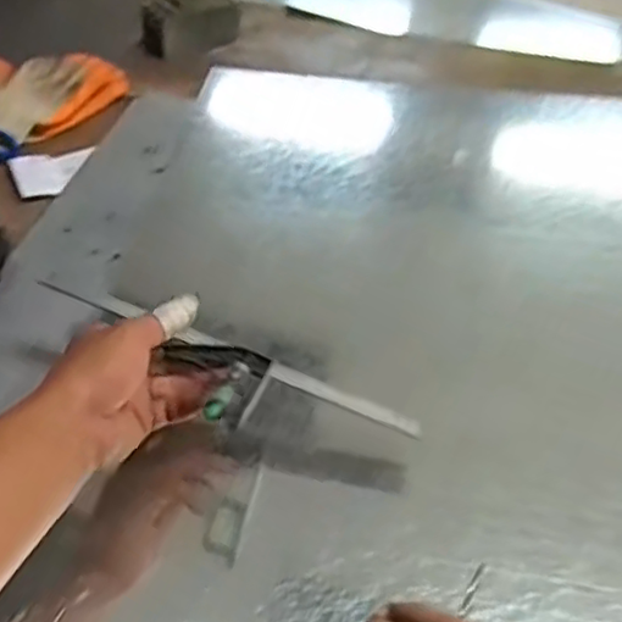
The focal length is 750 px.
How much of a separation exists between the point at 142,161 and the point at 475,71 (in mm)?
581

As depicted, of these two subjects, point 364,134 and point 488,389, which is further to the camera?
point 364,134

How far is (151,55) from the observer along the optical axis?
112.0cm

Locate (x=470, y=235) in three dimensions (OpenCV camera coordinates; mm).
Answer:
(156, -75, 786)

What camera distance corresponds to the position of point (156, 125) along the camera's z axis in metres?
0.911

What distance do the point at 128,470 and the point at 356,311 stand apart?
25.3 cm

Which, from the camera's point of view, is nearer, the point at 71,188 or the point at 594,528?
the point at 594,528

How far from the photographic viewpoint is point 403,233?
0.780 meters

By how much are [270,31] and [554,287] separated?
2.269ft

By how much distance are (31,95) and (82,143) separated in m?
0.092

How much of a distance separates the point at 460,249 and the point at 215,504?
356 mm

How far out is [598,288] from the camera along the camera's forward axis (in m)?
0.749

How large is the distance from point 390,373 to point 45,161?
465mm

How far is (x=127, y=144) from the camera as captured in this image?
0.877 m

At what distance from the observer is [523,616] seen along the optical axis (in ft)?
1.591

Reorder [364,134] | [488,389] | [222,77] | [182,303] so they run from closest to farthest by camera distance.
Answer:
[182,303] → [488,389] → [364,134] → [222,77]

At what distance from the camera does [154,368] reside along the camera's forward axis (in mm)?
514

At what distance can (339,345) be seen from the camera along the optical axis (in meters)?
0.674

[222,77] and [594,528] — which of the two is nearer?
[594,528]

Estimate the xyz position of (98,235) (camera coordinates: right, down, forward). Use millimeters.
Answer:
(-218, -77, 743)

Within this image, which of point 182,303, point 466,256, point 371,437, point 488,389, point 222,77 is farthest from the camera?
point 222,77

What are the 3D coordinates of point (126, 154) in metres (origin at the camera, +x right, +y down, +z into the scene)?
(-0.218, -0.184, 0.863)

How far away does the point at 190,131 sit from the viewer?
2.927 feet
